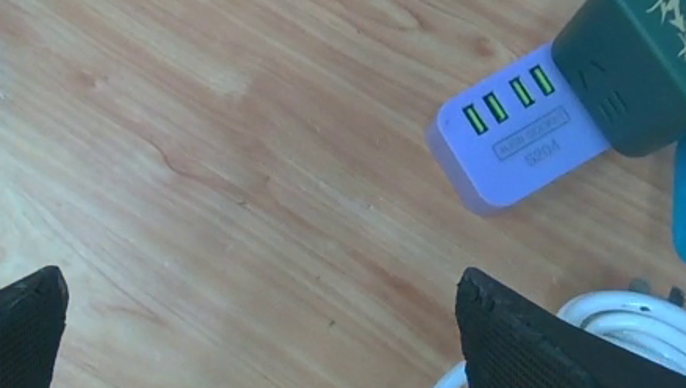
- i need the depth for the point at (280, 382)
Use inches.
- 11.5 inches
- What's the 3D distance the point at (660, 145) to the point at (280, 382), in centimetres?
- 17.6 centimetres
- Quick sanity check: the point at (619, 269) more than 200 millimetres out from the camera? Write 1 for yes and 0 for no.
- 1
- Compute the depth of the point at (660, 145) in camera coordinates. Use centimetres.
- 24.8 centimetres
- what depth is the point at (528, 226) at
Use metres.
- 0.301 metres
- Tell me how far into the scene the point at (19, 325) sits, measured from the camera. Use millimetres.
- 119 millimetres
